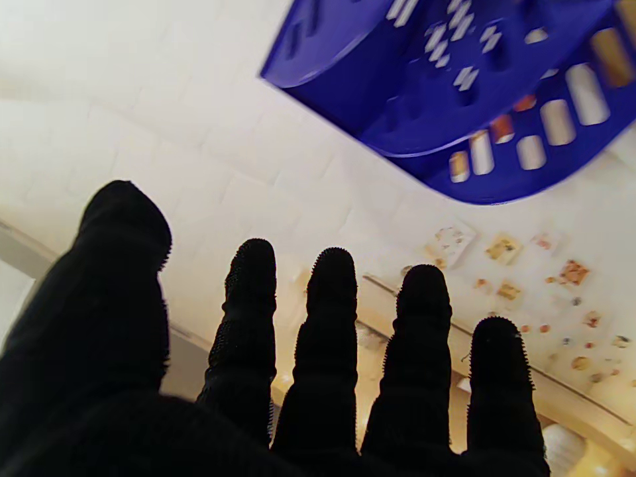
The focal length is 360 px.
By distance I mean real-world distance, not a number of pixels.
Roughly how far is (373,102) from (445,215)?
1.077ft

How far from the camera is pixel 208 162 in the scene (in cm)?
55.3

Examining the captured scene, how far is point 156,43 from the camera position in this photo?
53.4 centimetres

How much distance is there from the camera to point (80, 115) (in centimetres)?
56.7

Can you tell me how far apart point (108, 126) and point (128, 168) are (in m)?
0.069

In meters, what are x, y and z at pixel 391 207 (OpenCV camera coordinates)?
(0.108, -0.046, 0.530)

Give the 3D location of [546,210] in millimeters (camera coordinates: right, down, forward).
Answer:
(351, -43, 546)

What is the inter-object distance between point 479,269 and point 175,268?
0.485 m

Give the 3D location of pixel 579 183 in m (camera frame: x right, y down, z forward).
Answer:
(0.397, -0.084, 0.538)

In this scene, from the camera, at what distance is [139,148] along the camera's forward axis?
1.851 feet

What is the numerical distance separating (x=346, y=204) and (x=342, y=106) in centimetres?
30.3

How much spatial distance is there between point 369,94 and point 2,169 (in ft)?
2.145

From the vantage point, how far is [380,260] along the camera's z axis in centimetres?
54.3

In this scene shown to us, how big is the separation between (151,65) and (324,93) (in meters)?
0.427

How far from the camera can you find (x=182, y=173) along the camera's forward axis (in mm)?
561

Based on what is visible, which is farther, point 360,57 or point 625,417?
point 625,417

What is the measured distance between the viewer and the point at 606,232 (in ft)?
1.781

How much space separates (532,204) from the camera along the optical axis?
1.792 feet

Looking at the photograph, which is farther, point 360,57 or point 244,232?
point 244,232

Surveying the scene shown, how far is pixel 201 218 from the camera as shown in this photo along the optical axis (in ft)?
1.869
